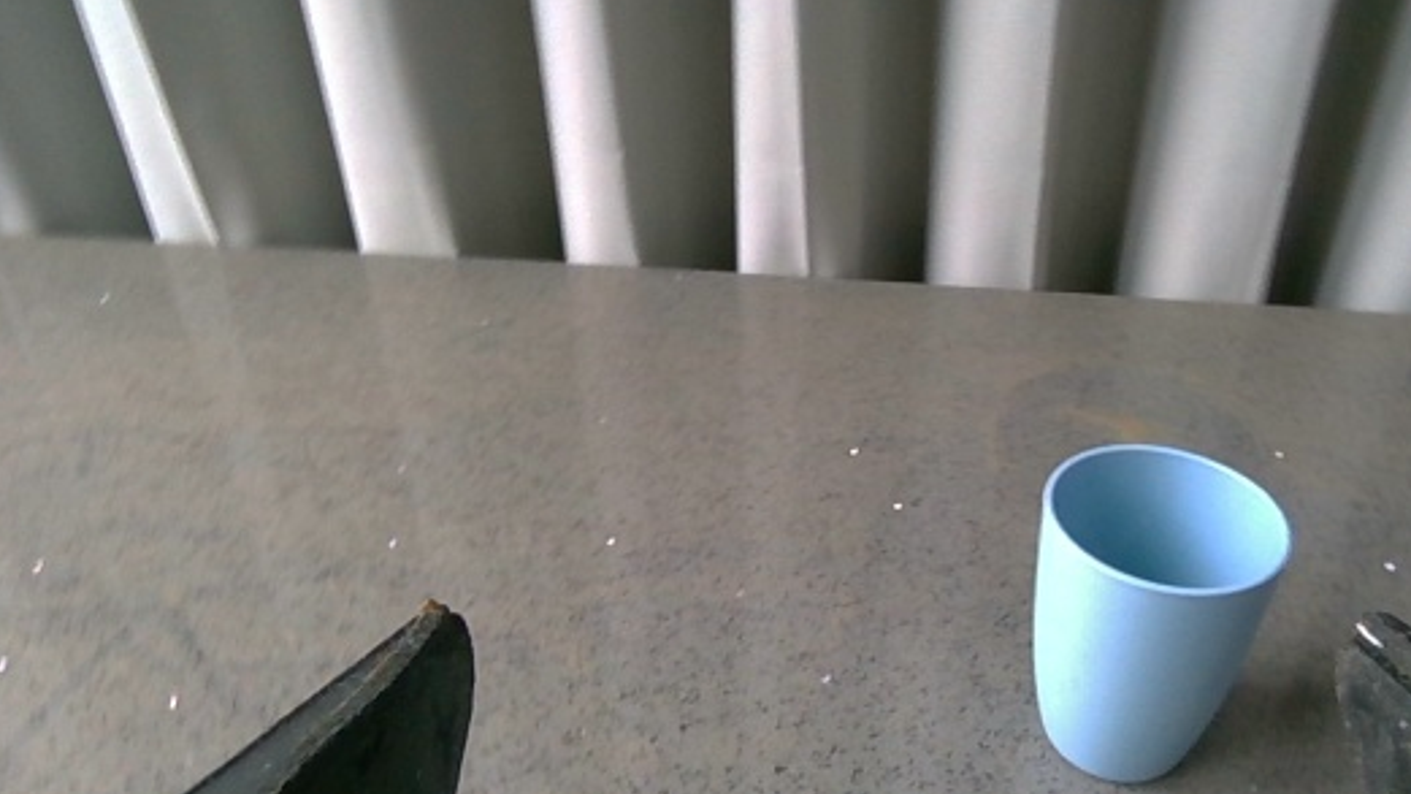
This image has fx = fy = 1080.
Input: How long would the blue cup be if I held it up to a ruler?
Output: 4.6 inches
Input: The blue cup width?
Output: 2.7 inches
